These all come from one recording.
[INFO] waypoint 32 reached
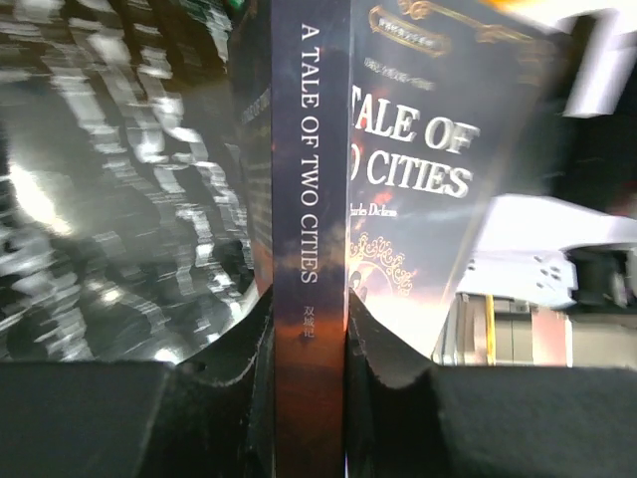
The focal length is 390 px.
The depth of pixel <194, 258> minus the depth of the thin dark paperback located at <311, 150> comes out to 25.2 centimeters.
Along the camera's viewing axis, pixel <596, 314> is 47.7 centimeters out.
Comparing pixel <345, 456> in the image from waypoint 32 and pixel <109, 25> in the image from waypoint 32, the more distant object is pixel <109, 25> in the image from waypoint 32.
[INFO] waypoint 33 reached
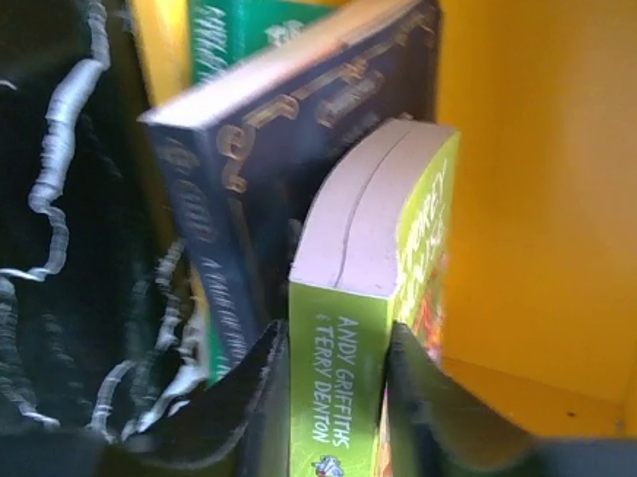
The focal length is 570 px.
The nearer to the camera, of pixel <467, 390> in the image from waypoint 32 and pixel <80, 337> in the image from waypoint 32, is pixel <467, 390> in the image from waypoint 32.
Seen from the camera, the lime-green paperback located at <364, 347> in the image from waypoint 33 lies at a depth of 13.0 centimeters.
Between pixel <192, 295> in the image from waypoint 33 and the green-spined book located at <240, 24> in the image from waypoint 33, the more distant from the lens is pixel <192, 295> in the image from waypoint 33.
